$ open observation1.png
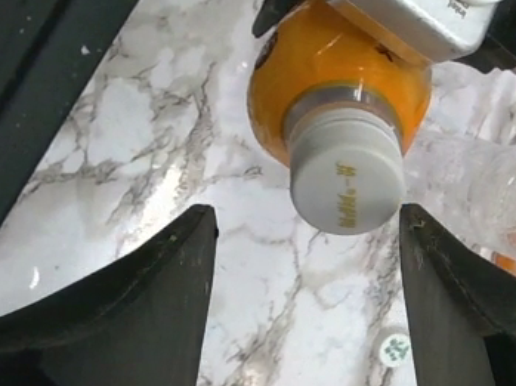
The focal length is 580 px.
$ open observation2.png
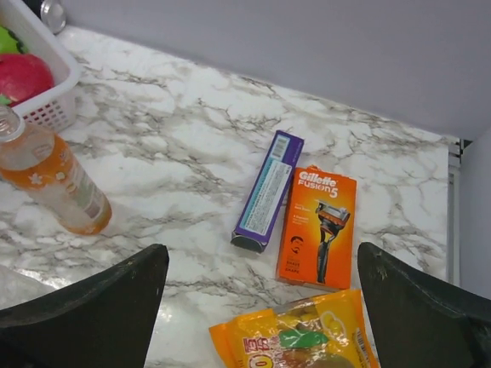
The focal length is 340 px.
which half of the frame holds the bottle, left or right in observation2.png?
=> left
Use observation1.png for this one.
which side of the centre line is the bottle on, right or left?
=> right
